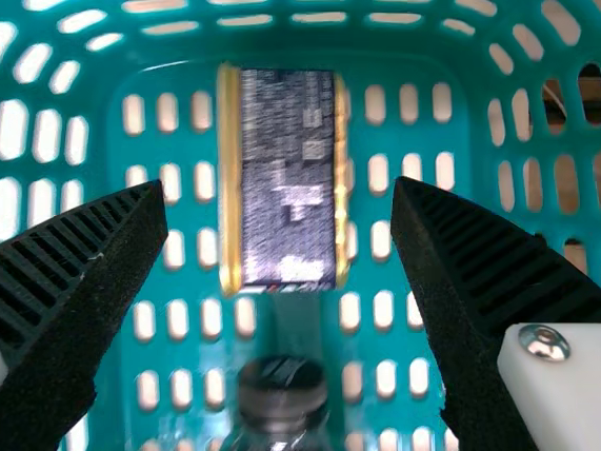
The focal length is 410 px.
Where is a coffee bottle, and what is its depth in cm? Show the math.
Position in the image: (282, 391)
Edge pixels: (237, 403), (326, 403)
Apparent size = 326 - 237 = 89 px
True size ≈ 4.5 cm
Depth = focal length * true size / apparent size = 410 * 4.5 / 89 = 20.7 cm
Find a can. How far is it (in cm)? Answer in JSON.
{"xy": [287, 180], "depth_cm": 17.4}
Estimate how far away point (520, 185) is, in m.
0.19
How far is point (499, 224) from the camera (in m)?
0.10
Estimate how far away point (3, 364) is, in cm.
6.6
